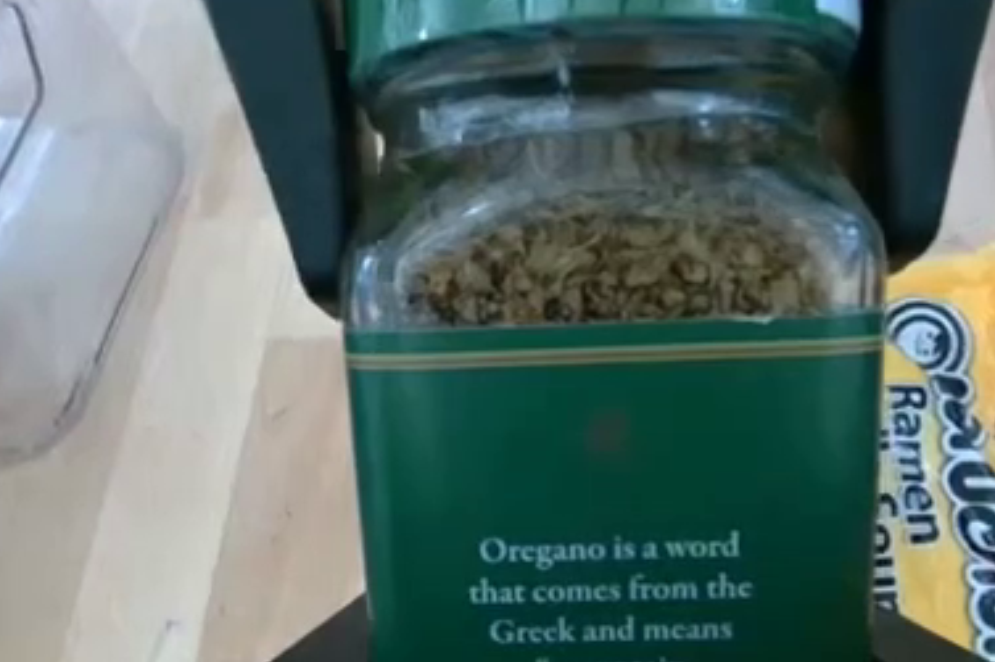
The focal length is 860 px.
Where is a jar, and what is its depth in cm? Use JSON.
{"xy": [618, 254], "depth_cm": 6.1}
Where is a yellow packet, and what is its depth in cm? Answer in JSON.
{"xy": [969, 576], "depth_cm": 17.8}
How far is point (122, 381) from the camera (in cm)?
30.5
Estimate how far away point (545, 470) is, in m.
0.065
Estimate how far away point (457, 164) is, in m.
0.064
